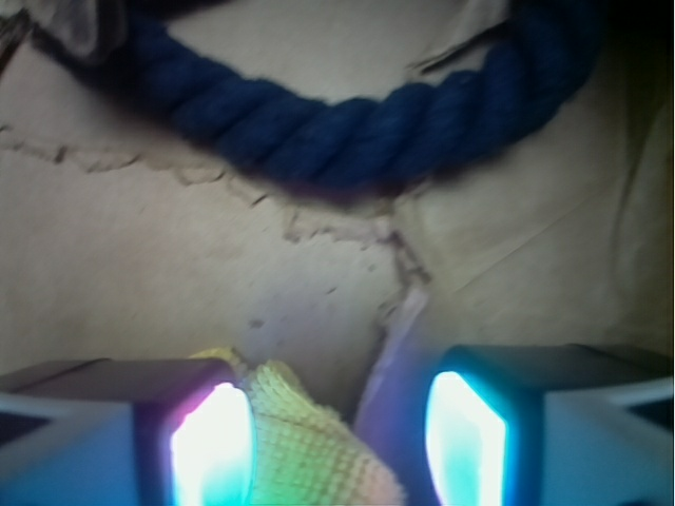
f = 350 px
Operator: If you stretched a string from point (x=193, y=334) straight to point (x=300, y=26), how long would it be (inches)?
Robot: 2.8
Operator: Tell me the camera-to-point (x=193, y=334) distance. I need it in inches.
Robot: 2.8
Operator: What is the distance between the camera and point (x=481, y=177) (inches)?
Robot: 2.9
